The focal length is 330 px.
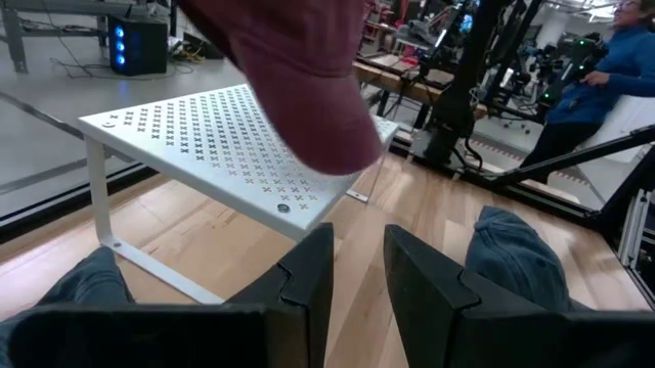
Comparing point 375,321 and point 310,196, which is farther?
point 375,321

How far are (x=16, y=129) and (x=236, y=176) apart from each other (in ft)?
8.81

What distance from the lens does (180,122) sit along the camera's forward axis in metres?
0.32

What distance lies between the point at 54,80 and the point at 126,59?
2.246 ft

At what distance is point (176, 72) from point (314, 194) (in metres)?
4.26

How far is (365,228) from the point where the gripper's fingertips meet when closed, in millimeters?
414

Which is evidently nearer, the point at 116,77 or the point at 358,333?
the point at 358,333

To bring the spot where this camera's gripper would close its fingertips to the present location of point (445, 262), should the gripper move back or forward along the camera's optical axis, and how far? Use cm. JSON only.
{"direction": "back", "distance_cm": 3.3}

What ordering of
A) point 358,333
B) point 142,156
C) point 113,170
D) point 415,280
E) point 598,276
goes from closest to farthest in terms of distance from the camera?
point 415,280 → point 142,156 → point 358,333 → point 113,170 → point 598,276

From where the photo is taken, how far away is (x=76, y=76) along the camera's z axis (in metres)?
3.01

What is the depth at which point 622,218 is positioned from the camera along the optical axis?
715 millimetres

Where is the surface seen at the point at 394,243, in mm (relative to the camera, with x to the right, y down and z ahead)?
(18, 16, 91)

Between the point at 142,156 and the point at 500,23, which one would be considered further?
the point at 500,23

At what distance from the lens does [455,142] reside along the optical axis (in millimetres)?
745

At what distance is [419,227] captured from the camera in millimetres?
560

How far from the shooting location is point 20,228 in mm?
340

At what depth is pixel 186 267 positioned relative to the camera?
36.1 centimetres

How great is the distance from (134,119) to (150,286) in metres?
0.16

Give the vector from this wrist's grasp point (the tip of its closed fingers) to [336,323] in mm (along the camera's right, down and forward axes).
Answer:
(-4, 125, 240)

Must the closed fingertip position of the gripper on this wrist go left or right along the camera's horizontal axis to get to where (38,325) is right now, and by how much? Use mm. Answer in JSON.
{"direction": "left", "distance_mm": 41}

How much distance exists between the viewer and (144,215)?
416mm

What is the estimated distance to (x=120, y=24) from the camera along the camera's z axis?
124.74 inches

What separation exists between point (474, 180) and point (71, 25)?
409.8cm

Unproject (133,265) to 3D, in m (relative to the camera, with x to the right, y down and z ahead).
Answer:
(-0.206, 0.082, 0.344)

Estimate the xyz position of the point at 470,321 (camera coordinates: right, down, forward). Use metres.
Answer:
(0.023, 0.022, 0.054)

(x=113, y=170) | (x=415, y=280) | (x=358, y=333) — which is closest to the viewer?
(x=415, y=280)

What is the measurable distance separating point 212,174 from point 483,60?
57.7cm
